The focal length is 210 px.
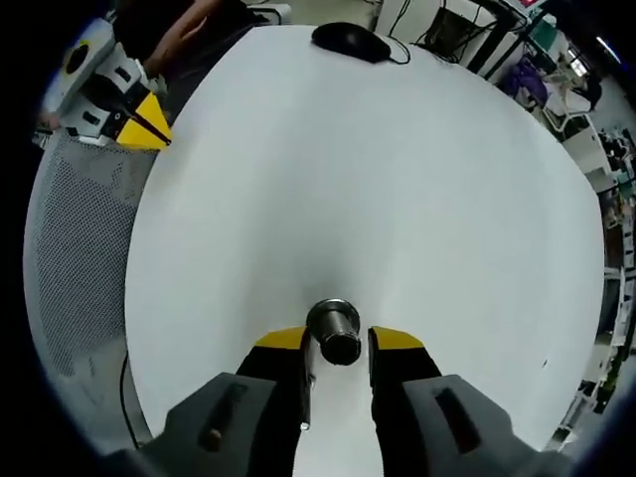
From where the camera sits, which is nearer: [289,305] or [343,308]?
[343,308]

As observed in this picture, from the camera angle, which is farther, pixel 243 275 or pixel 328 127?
pixel 328 127

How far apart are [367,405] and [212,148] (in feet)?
0.924

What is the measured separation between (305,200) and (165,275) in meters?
0.148

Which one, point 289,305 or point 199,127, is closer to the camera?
point 289,305

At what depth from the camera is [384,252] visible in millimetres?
163

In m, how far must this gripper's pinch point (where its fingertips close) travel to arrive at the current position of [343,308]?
0.010

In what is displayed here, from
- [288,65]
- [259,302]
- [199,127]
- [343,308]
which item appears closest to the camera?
[343,308]

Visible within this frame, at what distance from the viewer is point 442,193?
0.176 m

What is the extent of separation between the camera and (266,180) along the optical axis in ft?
0.546

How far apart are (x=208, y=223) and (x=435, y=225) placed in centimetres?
19.8

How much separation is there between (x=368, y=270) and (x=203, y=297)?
13.9 centimetres

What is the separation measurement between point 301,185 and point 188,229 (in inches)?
4.29

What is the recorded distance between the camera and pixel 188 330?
142mm

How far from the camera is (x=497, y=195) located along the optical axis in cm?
18.2

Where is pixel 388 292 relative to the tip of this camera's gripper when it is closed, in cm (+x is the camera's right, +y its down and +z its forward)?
(3.5, -1.1, 3.1)

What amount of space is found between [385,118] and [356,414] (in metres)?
0.288

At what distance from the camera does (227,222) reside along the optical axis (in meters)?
0.159

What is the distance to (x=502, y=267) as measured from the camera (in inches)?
6.66

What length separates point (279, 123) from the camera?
17.6cm

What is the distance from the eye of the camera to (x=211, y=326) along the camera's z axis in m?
0.144

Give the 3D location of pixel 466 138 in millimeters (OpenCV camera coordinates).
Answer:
(163, -118, 191)

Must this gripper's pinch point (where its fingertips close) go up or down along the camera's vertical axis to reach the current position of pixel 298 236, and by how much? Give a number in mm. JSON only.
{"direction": "up", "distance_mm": 56}

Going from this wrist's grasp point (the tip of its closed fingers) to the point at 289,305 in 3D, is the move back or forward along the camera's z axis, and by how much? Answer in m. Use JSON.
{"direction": "forward", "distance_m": 0.025}

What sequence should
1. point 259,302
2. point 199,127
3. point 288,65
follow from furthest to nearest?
point 288,65, point 199,127, point 259,302

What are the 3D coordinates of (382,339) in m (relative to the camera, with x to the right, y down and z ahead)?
(0.026, 0.050, 0.092)

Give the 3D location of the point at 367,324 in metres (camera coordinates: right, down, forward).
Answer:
(0.030, 0.069, 0.154)
